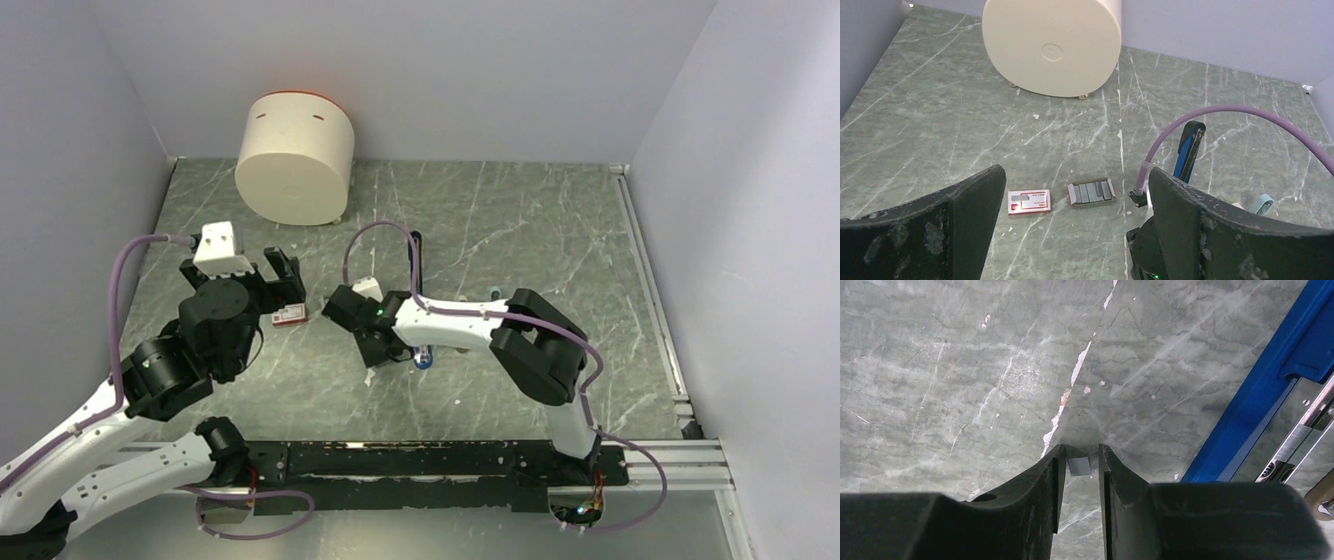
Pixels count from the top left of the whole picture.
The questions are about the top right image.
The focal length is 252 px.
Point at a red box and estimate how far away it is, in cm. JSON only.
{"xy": [1028, 201], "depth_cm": 41.1}
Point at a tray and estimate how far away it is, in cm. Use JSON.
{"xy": [1091, 191], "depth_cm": 45.4}
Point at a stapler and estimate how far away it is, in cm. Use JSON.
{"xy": [1189, 149], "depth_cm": 41.9}
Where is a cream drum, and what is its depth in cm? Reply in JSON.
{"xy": [1052, 43], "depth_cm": 40.9}
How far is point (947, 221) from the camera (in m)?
0.09
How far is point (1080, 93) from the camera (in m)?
0.52
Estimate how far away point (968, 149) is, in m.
0.45
